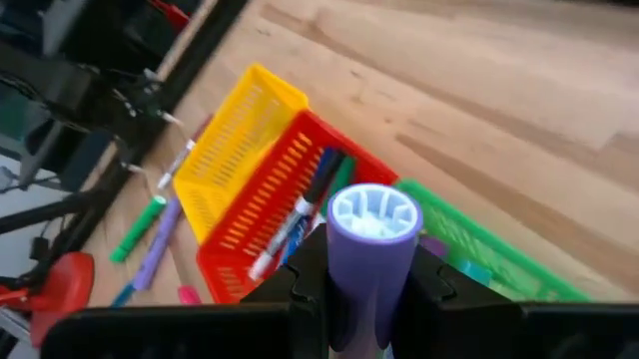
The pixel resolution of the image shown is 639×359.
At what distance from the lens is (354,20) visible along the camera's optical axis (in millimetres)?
343

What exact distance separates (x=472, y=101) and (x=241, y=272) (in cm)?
22.6

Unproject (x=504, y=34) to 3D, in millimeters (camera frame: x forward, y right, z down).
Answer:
(235, 132, -106)

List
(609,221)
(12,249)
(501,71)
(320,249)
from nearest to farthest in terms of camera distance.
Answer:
(320,249) → (609,221) → (501,71) → (12,249)

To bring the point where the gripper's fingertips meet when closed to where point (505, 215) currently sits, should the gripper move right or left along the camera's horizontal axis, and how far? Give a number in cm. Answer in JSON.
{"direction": "right", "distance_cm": 9.8}

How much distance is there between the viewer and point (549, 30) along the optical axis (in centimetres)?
21.6

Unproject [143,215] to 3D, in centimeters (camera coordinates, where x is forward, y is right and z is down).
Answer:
(44.9, -25.4, 5.2)

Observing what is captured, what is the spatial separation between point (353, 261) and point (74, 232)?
2.290ft

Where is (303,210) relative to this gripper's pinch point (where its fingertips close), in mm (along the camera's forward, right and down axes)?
(133, -27, 5)

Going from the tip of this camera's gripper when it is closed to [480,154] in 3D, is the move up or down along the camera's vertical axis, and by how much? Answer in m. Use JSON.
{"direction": "up", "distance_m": 0.035}

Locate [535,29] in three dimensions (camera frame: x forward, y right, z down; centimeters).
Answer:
(22.2, 14.6, -10.4)

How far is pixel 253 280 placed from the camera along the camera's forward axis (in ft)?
0.881

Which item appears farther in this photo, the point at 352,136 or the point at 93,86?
the point at 93,86

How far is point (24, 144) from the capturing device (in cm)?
79.1

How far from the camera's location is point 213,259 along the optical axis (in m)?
0.266

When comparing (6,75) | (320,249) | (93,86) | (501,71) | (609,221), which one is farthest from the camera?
(93,86)

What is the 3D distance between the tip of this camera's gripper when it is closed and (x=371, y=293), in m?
0.044

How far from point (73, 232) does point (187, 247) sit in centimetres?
36.1

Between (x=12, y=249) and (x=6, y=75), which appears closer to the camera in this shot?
(x=6, y=75)

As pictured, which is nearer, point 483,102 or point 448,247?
point 448,247

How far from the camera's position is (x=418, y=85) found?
0.265 m

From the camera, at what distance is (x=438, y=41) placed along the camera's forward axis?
0.879ft

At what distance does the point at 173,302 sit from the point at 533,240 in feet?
1.173

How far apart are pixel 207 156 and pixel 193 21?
0.443 meters

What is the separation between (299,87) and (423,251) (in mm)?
310

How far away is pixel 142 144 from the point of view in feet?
1.770

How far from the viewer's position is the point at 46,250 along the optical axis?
0.617m
